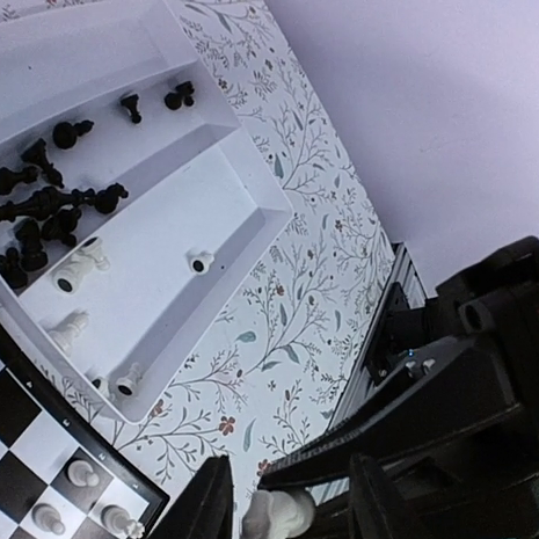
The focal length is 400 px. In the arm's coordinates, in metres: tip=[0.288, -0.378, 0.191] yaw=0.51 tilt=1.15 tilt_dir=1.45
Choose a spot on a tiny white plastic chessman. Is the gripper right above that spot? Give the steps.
Tiny white plastic chessman: at (80, 472)
Going straight down, the gripper lands at: (59, 429)
Offset right in the picture ≈ 0.014 m
Offset up in the picture ≈ -0.025 m
Picture right, in the arm's axes = (cos(yaw), sin(yaw)) = (cos(0.51), sin(0.51)) = (0.873, 0.488)
Picture up, in the arm's axes = (-sin(yaw), cos(yaw)) = (-0.488, 0.873)
Move = offset right × picture right + offset up × picture up = 0.014 × (0.873, 0.488) + (-0.025) × (-0.488, 0.873) = (0.024, -0.015) m
Target = tip + move = (0.288, -0.378) + (0.024, -0.015) = (0.312, -0.393) m
Distance to move = √(0.024² + (-0.015)²) = 0.028 m
Lined up (within 0.02 m)? 0.028 ≥ 0.02, so no
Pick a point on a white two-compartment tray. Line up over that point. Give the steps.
White two-compartment tray: at (0, 84)
Going straight down, the gripper lands at: (59, 429)
Offset right in the picture ≈ -0.099 m
Offset up in the picture ≈ 0.211 m
Picture right, in the arm's axes = (cos(yaw), sin(yaw)) = (cos(0.51), sin(0.51)) = (0.873, 0.488)
Picture up, in the arm's axes = (-sin(yaw), cos(yaw)) = (-0.488, 0.873)
Move = offset right × picture right + offset up × picture up = -0.099 × (0.873, 0.488) + 0.211 × (-0.488, 0.873) = (-0.189, 0.136) m
Target = tip + move = (0.288, -0.378) + (-0.189, 0.136) = (0.099, -0.242) m
Distance to move = √((-0.189)² + 0.136²) = 0.233 m
Lined up before moving (within 0.02 m)? 0.233 ≥ 0.02, so no
